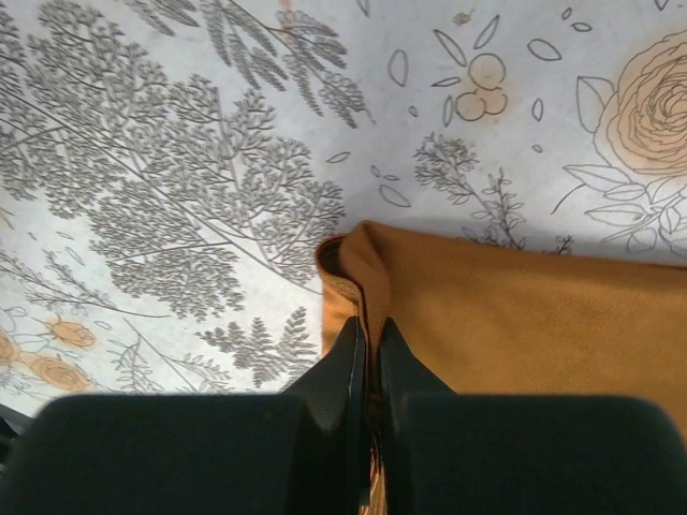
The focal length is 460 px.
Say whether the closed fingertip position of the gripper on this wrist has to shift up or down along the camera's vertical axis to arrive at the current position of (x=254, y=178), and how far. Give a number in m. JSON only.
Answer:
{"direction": "up", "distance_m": 0.045}

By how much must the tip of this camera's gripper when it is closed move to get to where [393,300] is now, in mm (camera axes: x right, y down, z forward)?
(7, -5, 12)

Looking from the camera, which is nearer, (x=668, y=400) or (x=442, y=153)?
(x=442, y=153)

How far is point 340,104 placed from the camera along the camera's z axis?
0.425 feet

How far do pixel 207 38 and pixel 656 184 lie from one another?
0.130 m

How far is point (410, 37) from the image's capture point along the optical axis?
11.5cm

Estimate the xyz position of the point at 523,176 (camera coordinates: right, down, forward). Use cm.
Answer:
(5.3, -2.4, 13.1)

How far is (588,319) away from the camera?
0.489 feet

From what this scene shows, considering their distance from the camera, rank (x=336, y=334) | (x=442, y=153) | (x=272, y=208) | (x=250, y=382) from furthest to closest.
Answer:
1. (x=250, y=382)
2. (x=336, y=334)
3. (x=272, y=208)
4. (x=442, y=153)

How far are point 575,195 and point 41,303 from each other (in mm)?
218

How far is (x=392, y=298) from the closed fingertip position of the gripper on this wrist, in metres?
0.014

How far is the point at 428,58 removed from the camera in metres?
0.117

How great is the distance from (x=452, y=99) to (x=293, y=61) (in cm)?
4.4

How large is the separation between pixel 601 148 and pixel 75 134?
15.9cm

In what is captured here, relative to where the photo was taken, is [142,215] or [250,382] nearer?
[142,215]

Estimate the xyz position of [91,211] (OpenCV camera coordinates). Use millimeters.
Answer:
(-89, -16, 172)

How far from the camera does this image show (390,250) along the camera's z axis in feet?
0.497

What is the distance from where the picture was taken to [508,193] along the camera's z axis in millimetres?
135

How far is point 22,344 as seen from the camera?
0.233m

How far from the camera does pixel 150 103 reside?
0.141 m

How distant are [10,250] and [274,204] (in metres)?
0.116

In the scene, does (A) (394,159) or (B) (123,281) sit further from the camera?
(B) (123,281)

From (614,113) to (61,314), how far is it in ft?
0.746

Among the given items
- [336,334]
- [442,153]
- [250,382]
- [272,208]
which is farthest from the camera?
[250,382]

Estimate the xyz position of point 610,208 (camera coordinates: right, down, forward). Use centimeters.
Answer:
(8.0, -1.5, 13.2)

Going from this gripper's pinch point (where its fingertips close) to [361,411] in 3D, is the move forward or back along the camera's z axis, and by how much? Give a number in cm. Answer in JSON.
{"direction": "back", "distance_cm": 7.7}

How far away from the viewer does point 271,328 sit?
0.193 m
